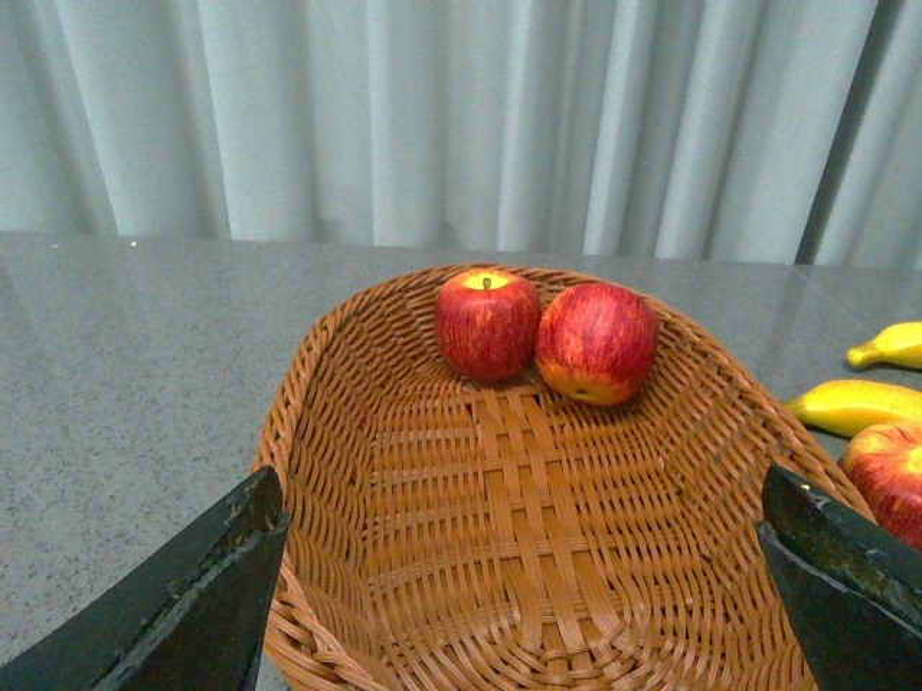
Q: how far do the fingers have to go forward to get to the streaked apple located at x=882, y=459
a: 0.122 metres
b: 0.012 metres
c: 0.026 metres
d: 0.057 metres
A: a
Q: Nearer to the end effector: the banana located at x=843, y=406 or the apple basket located at x=494, y=536?
a: the apple basket
b: the banana
A: a
Q: From the hand camera, give the streaked apple located at x=882, y=459's vertical offset from the gripper centerline.
a: down 0.106 metres
b: up 0.106 metres
A: a
Q: What about the dark red apple located at x=487, y=310, within 0.3 metres of the jaw tips?
a: Yes
b: No
A: a
Q: Left/right offset of the streaked apple located at x=882, y=459 with respect to the end effector?
a: left 0.183 metres
b: right 0.183 metres
A: b
